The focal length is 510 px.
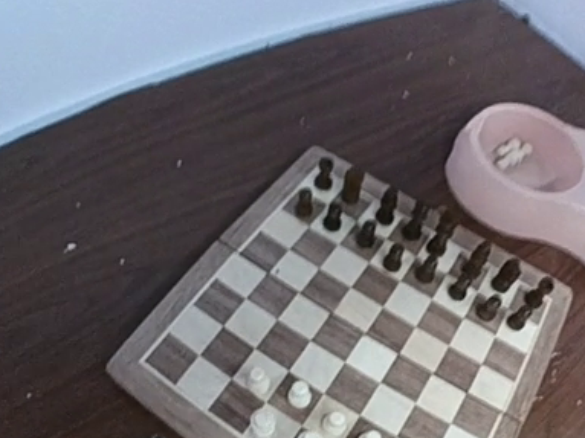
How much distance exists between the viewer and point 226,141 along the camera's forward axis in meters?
0.539

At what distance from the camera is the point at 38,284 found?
0.429 m

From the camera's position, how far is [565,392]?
0.383 m

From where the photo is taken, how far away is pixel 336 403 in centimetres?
35.7

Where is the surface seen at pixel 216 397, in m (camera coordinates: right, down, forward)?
(-0.058, 0.128, 0.357)

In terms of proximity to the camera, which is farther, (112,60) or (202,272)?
(112,60)

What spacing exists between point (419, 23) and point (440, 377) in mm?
533

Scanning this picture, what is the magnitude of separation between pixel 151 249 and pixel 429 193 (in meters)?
0.278

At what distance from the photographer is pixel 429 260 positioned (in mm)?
403

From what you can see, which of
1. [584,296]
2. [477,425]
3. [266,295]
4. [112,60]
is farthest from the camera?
[112,60]

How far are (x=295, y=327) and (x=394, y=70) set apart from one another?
1.249ft

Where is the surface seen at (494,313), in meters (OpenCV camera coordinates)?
(0.162, 0.078, 0.391)

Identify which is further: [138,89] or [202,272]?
[138,89]

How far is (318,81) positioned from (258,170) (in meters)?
0.158

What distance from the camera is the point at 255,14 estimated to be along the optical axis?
0.634 metres

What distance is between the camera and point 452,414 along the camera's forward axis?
35.1 cm

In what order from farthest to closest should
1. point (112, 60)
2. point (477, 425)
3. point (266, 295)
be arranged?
1. point (112, 60)
2. point (266, 295)
3. point (477, 425)

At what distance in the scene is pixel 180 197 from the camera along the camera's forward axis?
19.40 inches

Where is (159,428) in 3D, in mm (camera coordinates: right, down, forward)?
(-105, 157, 364)

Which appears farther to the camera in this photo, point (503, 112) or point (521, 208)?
point (503, 112)

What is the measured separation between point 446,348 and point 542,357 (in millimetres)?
85

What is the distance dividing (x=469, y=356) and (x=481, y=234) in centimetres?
14.7

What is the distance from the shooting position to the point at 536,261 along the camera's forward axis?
464mm
